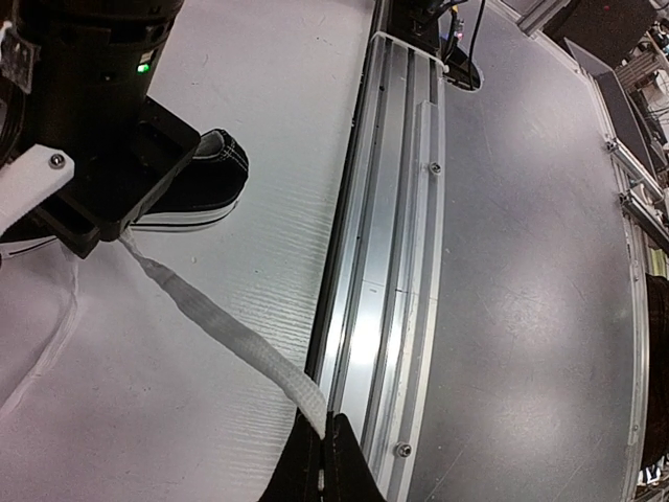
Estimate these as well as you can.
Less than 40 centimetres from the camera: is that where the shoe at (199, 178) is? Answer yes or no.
Yes
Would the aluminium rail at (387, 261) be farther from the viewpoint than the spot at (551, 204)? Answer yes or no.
No
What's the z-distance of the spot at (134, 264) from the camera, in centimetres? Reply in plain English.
The spot at (134, 264) has a depth from the camera of 21.9 centimetres.
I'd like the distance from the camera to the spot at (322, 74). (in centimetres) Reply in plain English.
The estimated depth of the spot at (322, 74) from the camera is 32.4 centimetres.
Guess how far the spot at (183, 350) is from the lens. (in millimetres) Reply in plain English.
The spot at (183, 350) sits 215 millimetres from the camera.
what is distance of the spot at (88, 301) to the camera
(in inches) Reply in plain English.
Measured from the camera, the spot at (88, 301) is 7.9 inches away.
